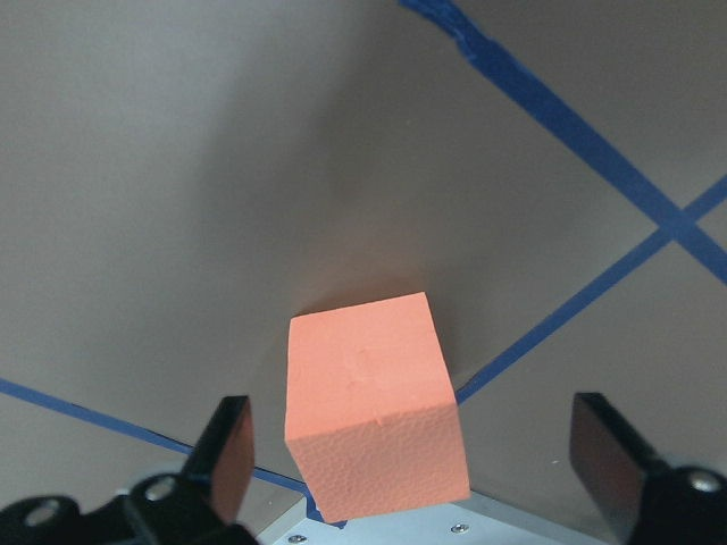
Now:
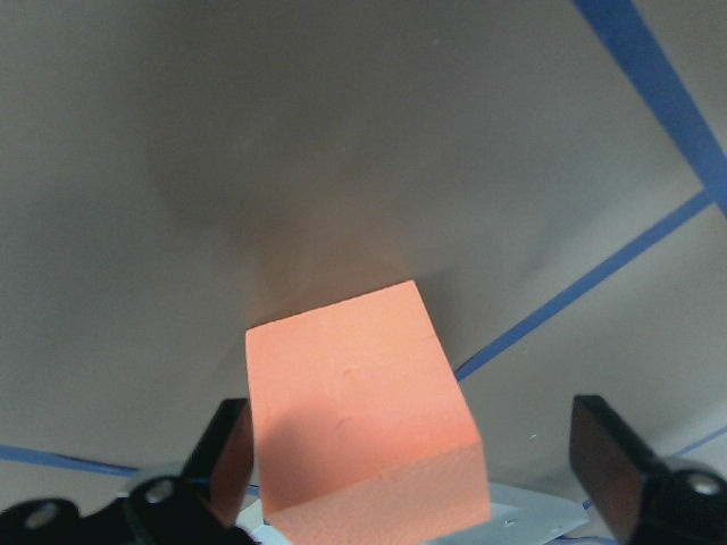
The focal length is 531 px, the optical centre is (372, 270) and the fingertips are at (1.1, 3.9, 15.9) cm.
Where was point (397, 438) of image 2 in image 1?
[392, 396]
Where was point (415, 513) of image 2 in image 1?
[404, 471]
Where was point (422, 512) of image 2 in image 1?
[410, 472]
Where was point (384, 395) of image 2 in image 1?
[387, 368]
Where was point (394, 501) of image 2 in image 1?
[387, 451]
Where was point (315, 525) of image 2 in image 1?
[323, 460]
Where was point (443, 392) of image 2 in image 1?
[433, 369]
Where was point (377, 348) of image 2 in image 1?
[388, 336]
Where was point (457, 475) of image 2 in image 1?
[438, 434]
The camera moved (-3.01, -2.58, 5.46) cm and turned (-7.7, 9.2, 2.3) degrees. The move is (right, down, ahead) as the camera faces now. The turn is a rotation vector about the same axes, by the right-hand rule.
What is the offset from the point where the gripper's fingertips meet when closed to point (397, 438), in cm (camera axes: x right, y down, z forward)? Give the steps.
Match in image 1: (392, 396)
Lens distortion: small
With the camera's turn undone = (392, 396) rotated by (7.7, -9.2, -2.3) degrees = (310, 324)
Parallax in y = 324 - 438 = -114 px
Pixels from centre = 324 - 270 = 54 px
Depth = (focal length * move down - pixels from centre * move ahead) / parallax = (531 * (-2.58) - 54 * 5.46) / (-114) = (-1369.98 - 294.84) / (-114) = -1664.82 / (-114) = 14.6 cm
Right of the camera = (x - centre x) * depth / focal length = (397 - 372) * 14.6 / 531 = 0.7 cm
Down from the camera = (y - centre y) * depth / focal length = (438 - 270) * 14.6 / 531 = 4.6 cm
Offset = (right, down, depth) - fingertips = (0.7, 4.6, 14.6) - (1.1, 3.9, 15.9) = (-0.4, 0.7, -1.3) cm
Between the fingers? yes
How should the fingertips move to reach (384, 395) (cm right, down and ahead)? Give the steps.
Match in image 1: (387, 368)
Lens distortion: small
With the camera's turn undone = (387, 368) rotated by (7.7, -9.2, -2.3) degrees = (304, 297)
Parallax in y = 297 - 395 = -98 px
Pixels from centre = 297 - 270 = 27 px
Depth = (focal length * move down - pixels from centre * move ahead) / parallax = (531 * (-2.58) - 27 * 5.46) / (-98) = (-1369.98 - 147.42) / (-98) = -1517.4 / (-98) = 15.5 cm
Right of the camera = (x - centre x) * depth / focal length = (384 - 372) * 15.5 / 531 = 0.4 cm
Down from the camera = (y - centre y) * depth / focal length = (395 - 270) * 15.5 / 531 = 3.6 cm
Offset = (right, down, depth) - fingertips = (0.4, 3.6, 15.5) - (1.1, 3.9, 15.9) = (-0.7, -0.3, -0.4) cm
Between the fingers? yes
